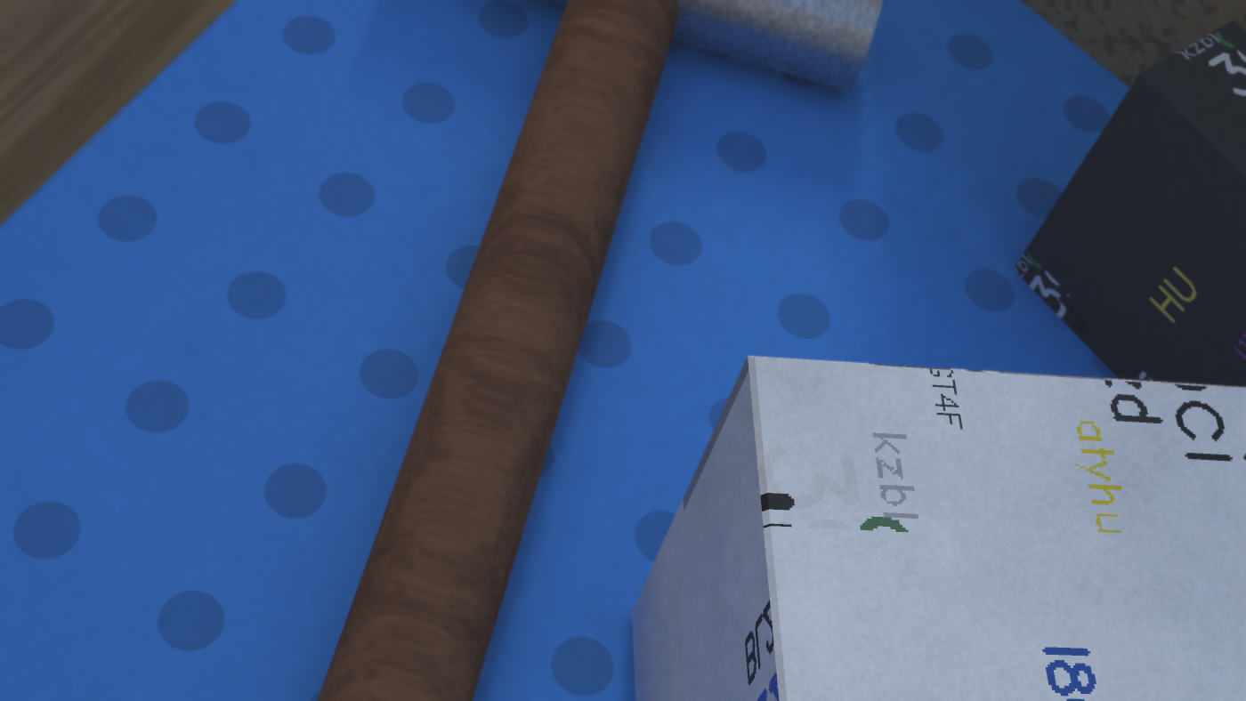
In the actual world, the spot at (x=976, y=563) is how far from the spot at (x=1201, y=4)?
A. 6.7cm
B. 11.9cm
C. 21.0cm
C
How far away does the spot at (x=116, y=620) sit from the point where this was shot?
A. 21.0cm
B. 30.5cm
B
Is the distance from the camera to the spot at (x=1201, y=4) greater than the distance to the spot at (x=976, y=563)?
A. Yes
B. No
A
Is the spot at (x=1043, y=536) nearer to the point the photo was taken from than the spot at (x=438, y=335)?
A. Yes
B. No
A
